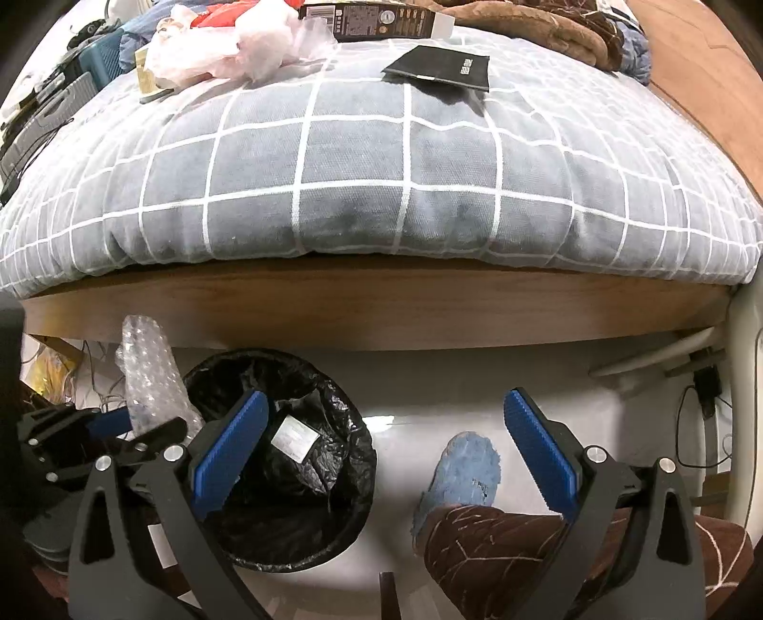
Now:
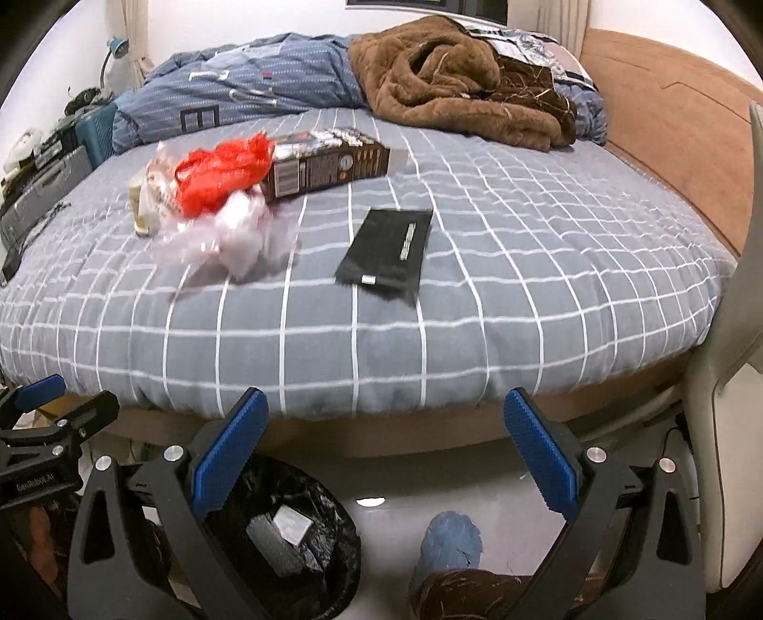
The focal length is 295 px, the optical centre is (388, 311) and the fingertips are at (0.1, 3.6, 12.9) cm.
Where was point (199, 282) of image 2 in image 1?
[205, 97]
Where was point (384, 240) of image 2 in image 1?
[439, 61]
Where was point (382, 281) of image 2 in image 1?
[443, 80]
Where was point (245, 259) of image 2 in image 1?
[268, 55]
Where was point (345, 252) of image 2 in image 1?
[393, 60]
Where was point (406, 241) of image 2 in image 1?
[465, 66]
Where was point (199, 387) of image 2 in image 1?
[181, 208]
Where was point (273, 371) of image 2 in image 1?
[288, 168]
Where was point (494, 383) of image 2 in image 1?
[578, 227]
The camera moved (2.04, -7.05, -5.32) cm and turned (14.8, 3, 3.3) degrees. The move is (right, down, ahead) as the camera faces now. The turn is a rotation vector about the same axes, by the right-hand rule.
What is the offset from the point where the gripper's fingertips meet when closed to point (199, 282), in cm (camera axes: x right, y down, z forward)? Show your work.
Match in image 1: (205, 97)
Lens distortion: too large to triangulate
Depth ≈ 20.0 cm
Right of the camera ≈ -15.2 cm
Down from the camera ≈ -2.3 cm
Offset = (right, down, depth) − fingertips = (-15.2, -2.3, 20.0) − (0.1, 3.6, 12.9) = (-15.3, -5.9, 7.1) cm
If I closed now, would that point be between the fingertips? no
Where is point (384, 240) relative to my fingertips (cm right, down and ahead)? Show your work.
Match in image 1: (439, 61)
Lens distortion: too large to triangulate
Depth ≈ 23.8 cm
Right of the camera = (x − centre x) × depth / focal length = (384 − 388) × 23.8 / 295 = -0.3 cm
Down from the camera = (y − centre y) × depth / focal length = (240 − 311) × 23.8 / 295 = -5.7 cm
Offset = (right, down, depth) − fingertips = (-0.3, -5.7, 23.8) − (0.1, 3.6, 12.9) = (-0.4, -9.3, 10.9) cm
If I closed now, would that point be between the fingertips? no
